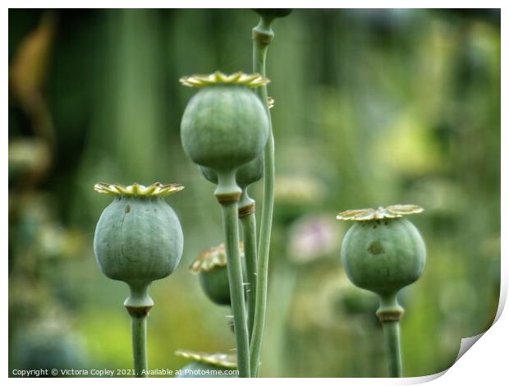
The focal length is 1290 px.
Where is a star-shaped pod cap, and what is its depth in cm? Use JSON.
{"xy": [224, 80], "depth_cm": 57.2}
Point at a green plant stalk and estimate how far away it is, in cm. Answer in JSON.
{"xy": [268, 204], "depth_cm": 61.1}
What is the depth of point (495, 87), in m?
0.874
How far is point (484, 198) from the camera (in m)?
0.886
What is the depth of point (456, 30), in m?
0.885
